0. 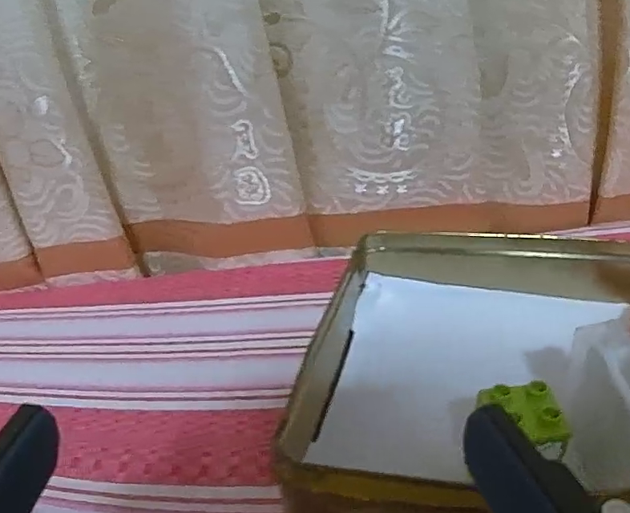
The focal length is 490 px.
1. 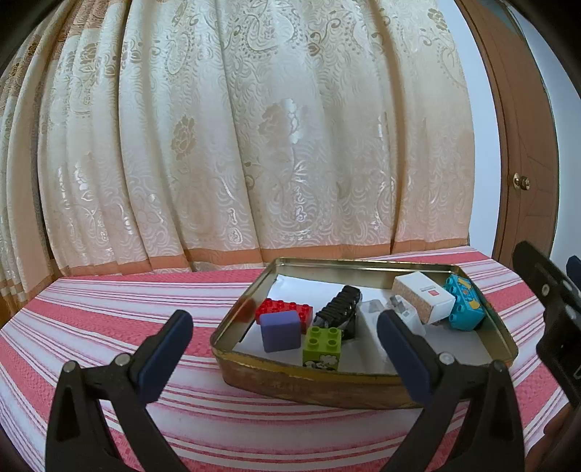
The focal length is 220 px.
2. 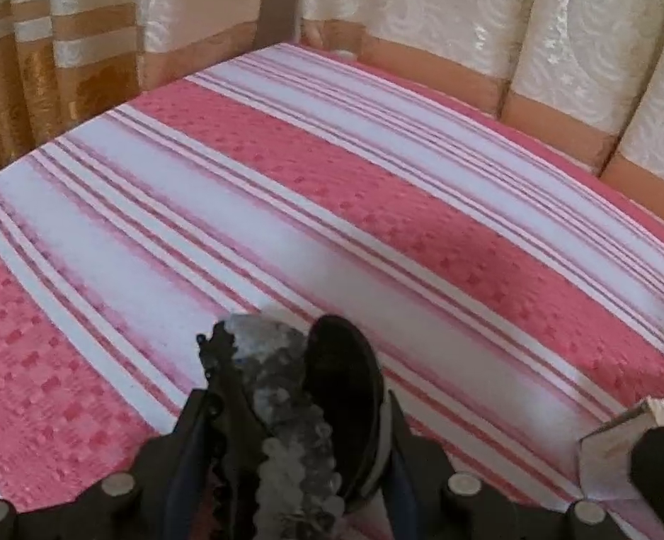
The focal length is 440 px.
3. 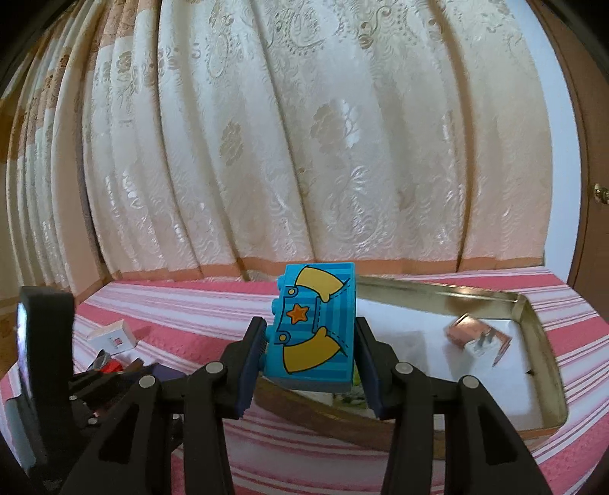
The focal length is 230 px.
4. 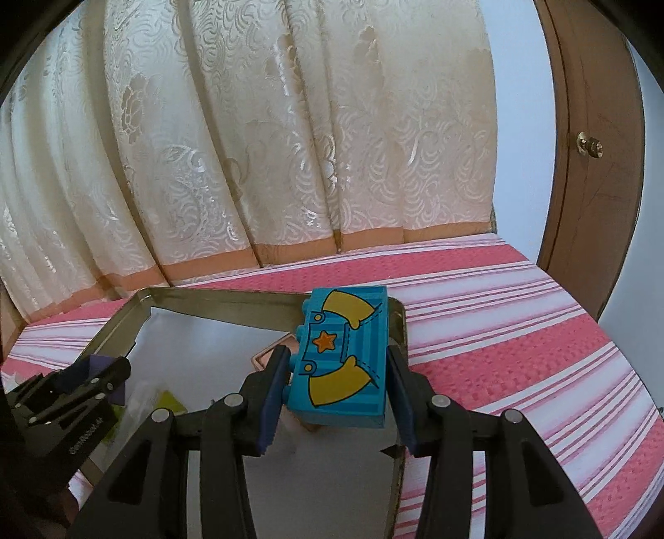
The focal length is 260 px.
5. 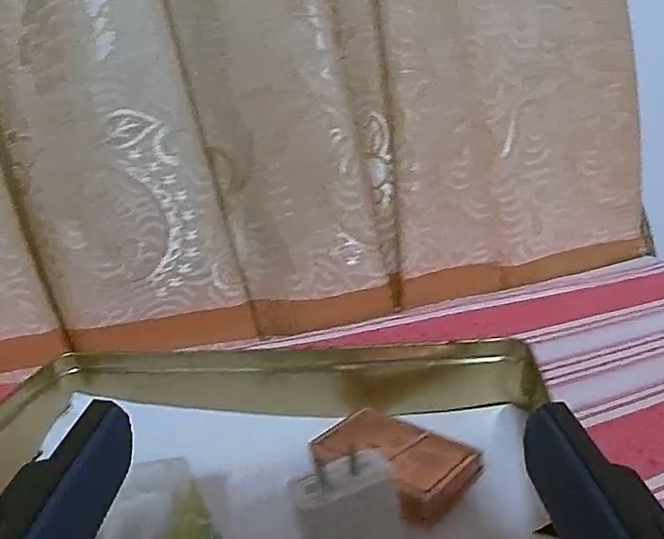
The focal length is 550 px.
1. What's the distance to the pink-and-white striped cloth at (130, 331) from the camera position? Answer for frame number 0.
Around 12.8 inches
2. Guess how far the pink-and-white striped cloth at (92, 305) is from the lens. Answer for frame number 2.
Around 5.5 inches
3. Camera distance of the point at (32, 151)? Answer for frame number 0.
Around 13.0 inches
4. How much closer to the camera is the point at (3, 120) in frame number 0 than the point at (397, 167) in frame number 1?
2.1 inches
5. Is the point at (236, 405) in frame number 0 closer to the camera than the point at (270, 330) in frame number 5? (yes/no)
Yes
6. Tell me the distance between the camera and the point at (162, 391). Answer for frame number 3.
Around 2.5 inches
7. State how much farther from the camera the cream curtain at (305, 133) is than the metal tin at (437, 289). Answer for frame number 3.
Around 2.8 inches
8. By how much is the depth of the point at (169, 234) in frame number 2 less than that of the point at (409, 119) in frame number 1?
5.4 inches
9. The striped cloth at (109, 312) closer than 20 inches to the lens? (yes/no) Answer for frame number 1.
Yes
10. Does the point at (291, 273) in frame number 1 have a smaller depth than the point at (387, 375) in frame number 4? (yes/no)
No
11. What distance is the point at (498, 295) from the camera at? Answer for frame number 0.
Around 12.1 inches
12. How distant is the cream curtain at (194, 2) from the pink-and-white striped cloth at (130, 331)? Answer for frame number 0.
Around 9.3 inches
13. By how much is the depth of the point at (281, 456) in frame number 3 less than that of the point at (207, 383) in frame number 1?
1.5 inches
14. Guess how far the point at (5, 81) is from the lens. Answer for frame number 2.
Around 20.4 inches
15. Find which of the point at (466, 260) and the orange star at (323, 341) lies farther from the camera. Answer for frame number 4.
The point at (466, 260)
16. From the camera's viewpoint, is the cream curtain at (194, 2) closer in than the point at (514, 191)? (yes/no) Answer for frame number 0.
Yes
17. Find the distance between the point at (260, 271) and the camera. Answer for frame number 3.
Around 18.1 inches
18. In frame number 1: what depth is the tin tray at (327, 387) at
Around 5.5 inches
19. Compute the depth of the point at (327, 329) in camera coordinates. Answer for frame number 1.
Around 7.4 inches
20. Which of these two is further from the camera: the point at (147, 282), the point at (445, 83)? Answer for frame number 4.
The point at (147, 282)
